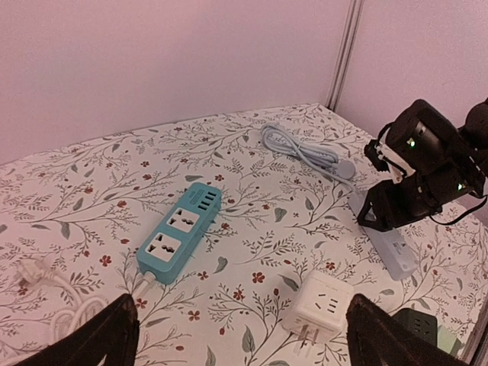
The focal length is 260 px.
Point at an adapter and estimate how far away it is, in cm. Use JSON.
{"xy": [165, 252], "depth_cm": 28.9}
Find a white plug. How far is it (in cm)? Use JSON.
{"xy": [316, 316], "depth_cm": 22.0}
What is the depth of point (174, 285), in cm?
28.7
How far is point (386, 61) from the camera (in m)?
0.634
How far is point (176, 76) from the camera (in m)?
0.535
